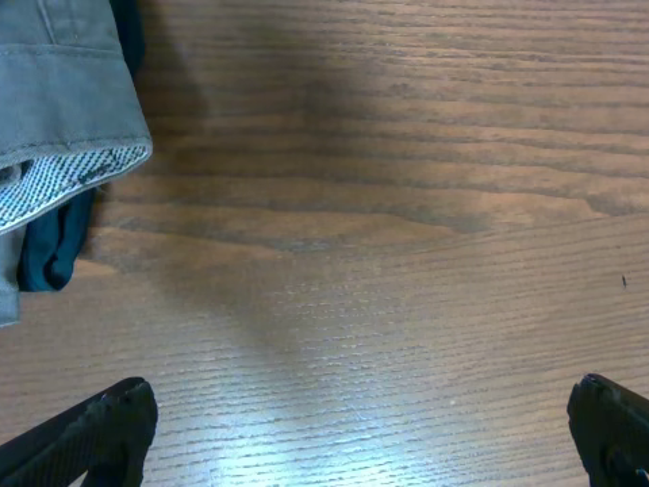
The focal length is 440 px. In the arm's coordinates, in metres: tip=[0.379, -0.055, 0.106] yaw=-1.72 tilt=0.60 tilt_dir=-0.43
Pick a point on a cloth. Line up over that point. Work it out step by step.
Cloth: pixel (56, 234)
Going straight down, the gripper lands at: (316, 342)
Error right in the image: about -0.100 m
Error up in the image: about 0.044 m
Image right, in the arm's axes = (cos(yaw), sin(yaw)) = (cos(-1.72), sin(-1.72)) = (-0.149, -0.989)
Image up, in the arm's axes = (-sin(yaw), cos(yaw)) = (0.989, -0.149)
Move = error right * image right + error up * image up = -0.100 * (-0.149, -0.989) + 0.044 * (0.989, -0.149) = (0.058, 0.092) m
New position = tip + move = (0.379, -0.055) + (0.058, 0.092) = (0.437, 0.037) m
Length of the move = sqrt(0.058^2 + 0.092^2) = 0.109 m
Lined up before the move (within 0.02 m)? 0.109 >= 0.02, so no
